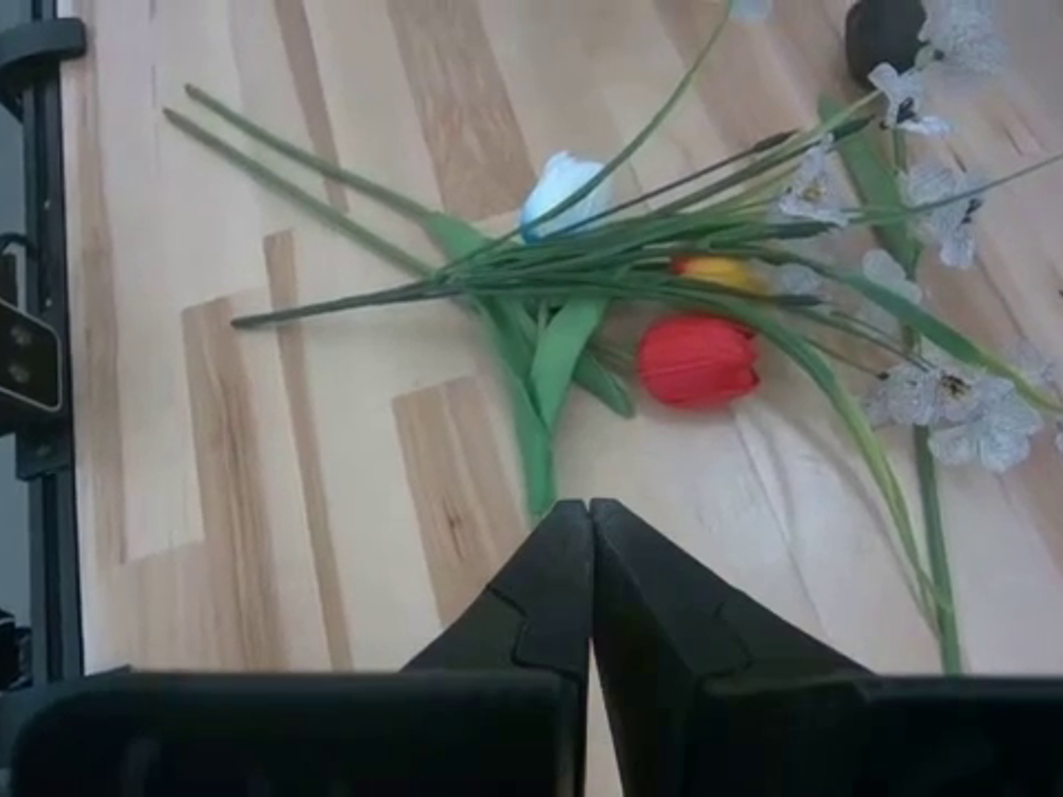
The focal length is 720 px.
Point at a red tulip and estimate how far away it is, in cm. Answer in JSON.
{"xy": [696, 357], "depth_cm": 26.9}
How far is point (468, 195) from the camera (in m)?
0.343
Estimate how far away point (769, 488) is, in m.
0.279
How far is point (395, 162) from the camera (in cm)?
35.4
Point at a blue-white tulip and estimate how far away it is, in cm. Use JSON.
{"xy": [568, 173], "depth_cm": 29.9}
